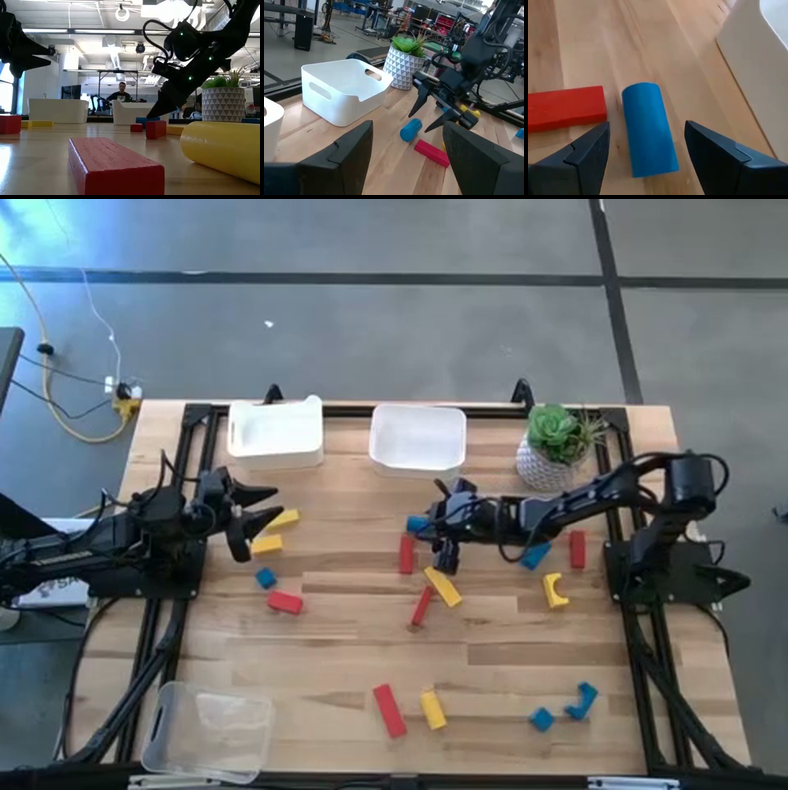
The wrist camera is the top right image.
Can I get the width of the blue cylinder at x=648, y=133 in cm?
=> 3.0 centimeters
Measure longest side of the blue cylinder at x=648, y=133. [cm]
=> 6.3 centimeters
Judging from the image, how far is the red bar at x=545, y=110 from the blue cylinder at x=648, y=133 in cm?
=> 7.4 centimeters
